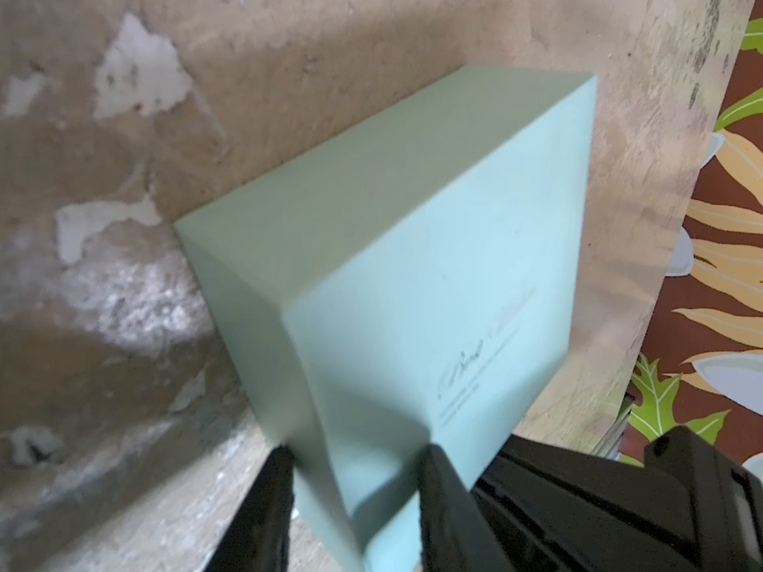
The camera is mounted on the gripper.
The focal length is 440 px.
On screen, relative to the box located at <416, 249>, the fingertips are lower.
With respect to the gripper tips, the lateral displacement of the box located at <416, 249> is 0.9 cm right.
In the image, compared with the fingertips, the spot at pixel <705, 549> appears lower.
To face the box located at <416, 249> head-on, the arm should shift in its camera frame up.
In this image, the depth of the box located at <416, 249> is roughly 7.1 cm.
